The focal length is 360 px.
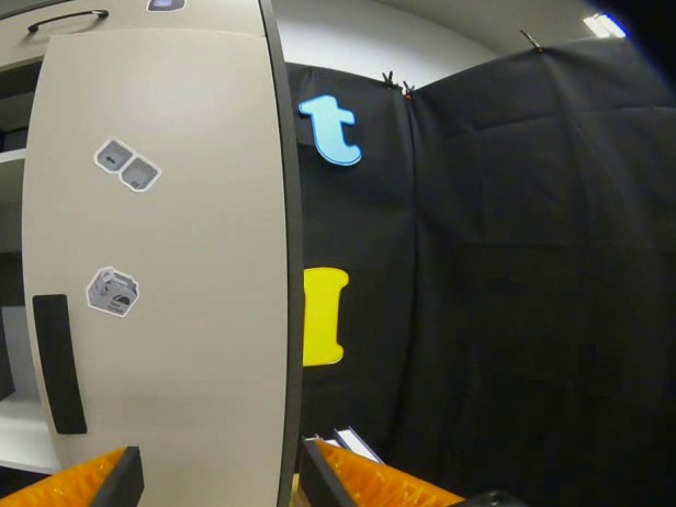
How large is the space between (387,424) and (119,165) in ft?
4.295

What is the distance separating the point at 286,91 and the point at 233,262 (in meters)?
0.229

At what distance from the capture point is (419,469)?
1072 mm

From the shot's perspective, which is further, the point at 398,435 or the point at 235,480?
the point at 398,435

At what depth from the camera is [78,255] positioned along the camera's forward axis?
25.7 cm

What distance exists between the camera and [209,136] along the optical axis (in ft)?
1.049

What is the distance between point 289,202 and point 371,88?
1.107 m

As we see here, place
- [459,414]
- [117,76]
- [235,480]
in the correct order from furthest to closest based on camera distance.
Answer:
[459,414] → [235,480] → [117,76]

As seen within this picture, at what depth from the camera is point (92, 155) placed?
0.267 metres

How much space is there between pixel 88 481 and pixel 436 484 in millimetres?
1317

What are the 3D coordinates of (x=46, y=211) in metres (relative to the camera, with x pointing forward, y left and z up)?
(0.244, 0.265, 0.056)

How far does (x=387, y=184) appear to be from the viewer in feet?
3.921

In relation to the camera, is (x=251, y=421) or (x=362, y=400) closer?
(x=251, y=421)

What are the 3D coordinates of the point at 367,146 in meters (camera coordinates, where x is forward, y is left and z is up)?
(1.165, -0.121, 0.410)

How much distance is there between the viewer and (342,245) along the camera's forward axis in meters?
1.099

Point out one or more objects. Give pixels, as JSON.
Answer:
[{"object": "white cabinet", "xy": [121, 3]}]

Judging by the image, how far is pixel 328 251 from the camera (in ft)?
3.525

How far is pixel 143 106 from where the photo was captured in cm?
29.2
